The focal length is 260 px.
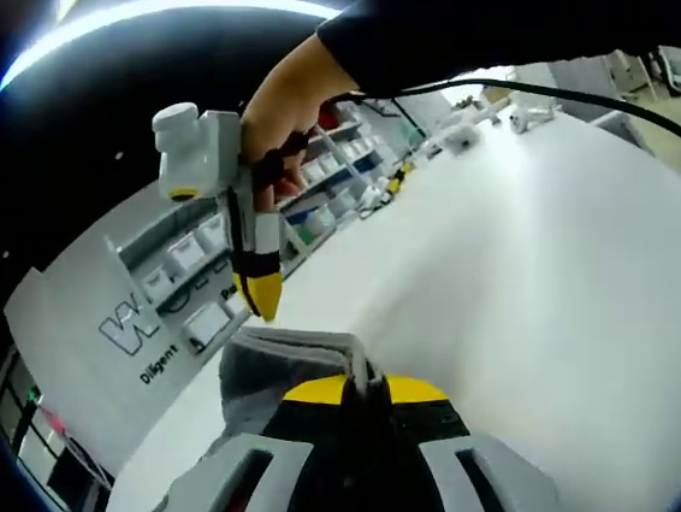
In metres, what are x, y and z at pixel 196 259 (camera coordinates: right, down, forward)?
(-1.199, 0.022, 1.886)

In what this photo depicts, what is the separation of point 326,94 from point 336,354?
0.188 meters

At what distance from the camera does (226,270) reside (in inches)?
104.28

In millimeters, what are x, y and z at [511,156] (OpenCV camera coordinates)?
(309, -187, 364)

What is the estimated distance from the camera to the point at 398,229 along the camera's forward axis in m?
0.503

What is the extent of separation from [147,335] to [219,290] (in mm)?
961

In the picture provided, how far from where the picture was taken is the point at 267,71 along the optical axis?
2430mm

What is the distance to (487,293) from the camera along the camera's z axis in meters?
0.162

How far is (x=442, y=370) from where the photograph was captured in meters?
0.137

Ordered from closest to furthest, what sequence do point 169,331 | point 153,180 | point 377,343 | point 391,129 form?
point 377,343
point 169,331
point 153,180
point 391,129

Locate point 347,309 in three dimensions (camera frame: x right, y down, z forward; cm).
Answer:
(0.8, 7.1, 34.0)

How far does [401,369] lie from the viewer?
16.5 centimetres

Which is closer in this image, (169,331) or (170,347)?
(169,331)

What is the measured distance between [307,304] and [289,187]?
0.312 m

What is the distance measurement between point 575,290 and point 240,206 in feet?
0.789

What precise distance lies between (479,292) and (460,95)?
19.235 feet

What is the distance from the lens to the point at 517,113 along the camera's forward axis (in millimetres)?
429

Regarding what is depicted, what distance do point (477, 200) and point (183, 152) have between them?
0.356 metres

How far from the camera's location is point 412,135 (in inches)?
69.38

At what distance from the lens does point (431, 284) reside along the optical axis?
0.768 ft

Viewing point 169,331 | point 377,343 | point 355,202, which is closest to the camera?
point 377,343

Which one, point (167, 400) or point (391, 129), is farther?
point (391, 129)
